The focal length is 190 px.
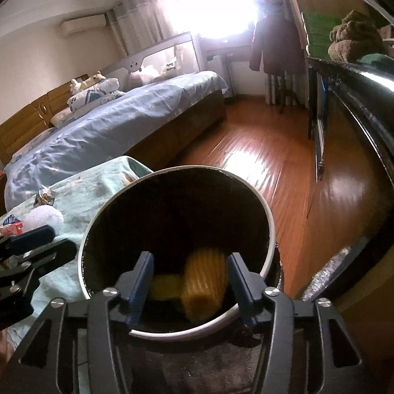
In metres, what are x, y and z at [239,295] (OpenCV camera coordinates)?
(0.023, 0.051, 0.086)

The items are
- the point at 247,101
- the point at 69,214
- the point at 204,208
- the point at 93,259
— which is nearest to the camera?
the point at 93,259

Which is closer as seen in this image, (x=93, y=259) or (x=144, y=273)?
(x=144, y=273)

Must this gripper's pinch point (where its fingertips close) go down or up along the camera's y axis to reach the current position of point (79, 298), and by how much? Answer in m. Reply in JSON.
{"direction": "down", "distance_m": 0.067}

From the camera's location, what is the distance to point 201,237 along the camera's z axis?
26.4 cm

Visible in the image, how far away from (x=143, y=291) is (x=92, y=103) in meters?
1.95

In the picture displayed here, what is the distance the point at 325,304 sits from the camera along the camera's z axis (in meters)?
0.06

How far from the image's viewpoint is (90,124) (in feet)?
2.25

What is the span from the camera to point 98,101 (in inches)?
57.85

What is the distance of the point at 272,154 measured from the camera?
3.759 ft

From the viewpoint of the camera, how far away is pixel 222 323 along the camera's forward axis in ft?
0.33

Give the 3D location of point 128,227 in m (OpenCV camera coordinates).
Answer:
(-0.091, 0.040, 0.235)

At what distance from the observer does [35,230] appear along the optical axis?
5.19 inches

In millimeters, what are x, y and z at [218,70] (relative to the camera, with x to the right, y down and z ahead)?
(274, -1495, 1833)

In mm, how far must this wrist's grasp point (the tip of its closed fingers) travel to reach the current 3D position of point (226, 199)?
113

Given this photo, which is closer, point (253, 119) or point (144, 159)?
point (144, 159)

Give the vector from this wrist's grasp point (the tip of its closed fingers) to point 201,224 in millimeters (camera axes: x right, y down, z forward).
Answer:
(11, -6, 132)

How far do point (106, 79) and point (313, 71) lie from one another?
1819 millimetres

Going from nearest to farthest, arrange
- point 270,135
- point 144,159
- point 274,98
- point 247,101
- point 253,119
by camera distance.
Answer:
point 144,159 < point 270,135 < point 253,119 < point 274,98 < point 247,101

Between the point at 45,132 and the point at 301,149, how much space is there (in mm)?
2657

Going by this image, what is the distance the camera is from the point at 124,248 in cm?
22.5

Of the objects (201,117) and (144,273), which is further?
(201,117)

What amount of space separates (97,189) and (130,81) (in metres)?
2.21

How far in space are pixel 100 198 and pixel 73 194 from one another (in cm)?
10.5

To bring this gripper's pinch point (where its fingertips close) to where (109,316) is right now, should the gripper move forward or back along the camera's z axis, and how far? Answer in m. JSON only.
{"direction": "back", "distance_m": 0.069}

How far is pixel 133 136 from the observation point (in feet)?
2.76

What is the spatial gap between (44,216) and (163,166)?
95.5cm
